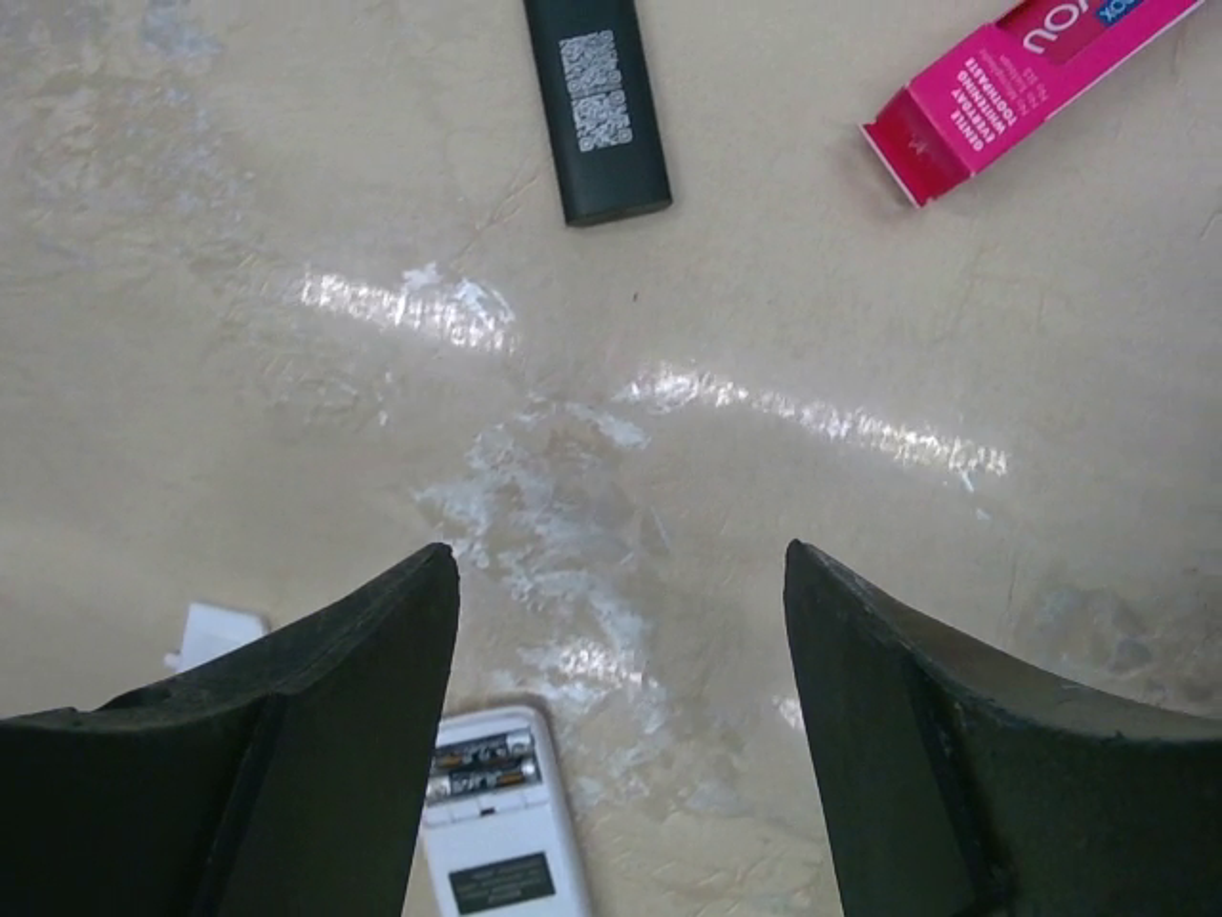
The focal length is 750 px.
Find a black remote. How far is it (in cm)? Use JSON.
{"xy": [600, 113], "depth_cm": 26.3}
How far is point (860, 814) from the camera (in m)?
0.099
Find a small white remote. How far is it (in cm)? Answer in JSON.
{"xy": [499, 830], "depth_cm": 27.2}
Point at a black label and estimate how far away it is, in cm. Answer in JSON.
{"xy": [520, 879], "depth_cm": 27.1}
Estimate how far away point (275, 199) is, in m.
0.285
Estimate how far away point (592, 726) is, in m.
0.285
